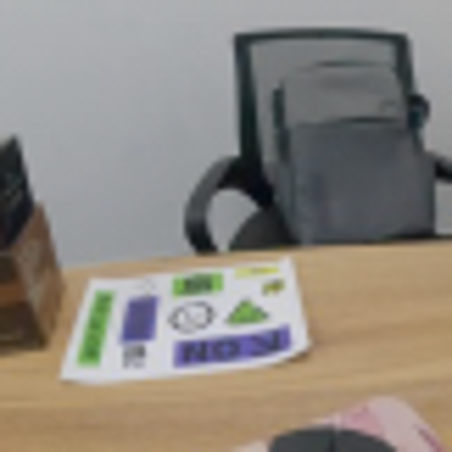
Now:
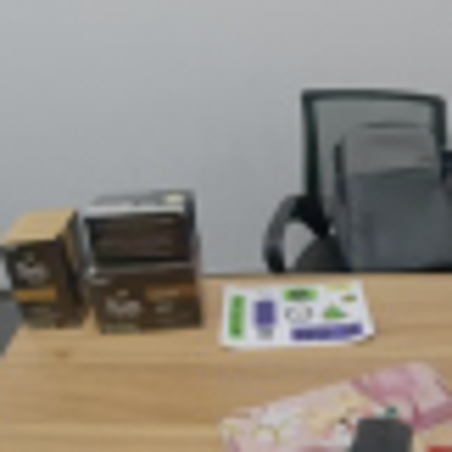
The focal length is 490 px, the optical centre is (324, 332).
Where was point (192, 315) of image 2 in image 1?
[28, 330]
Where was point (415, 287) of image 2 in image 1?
[380, 263]
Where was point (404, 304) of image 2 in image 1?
[359, 292]
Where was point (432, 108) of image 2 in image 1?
[394, 46]
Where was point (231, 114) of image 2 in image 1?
[159, 74]
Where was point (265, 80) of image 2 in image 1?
[197, 33]
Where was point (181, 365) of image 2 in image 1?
[4, 415]
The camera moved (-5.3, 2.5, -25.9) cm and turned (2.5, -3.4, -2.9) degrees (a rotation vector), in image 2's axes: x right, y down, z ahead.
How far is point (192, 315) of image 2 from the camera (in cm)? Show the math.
Match in image 1: (28, 330)
Lens distortion: too large to triangulate
Depth by eye ≈ 62.2 cm
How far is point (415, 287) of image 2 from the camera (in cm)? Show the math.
Match in image 1: (380, 263)
Lens distortion: small
Without the rotation = (380, 263) rotated by (-2.5, 3.4, 2.9) degrees = (412, 288)
Disparity in x = 412 − 415 = -3 px, too small to triangulate
Depth by eye ≈ 72.7 cm
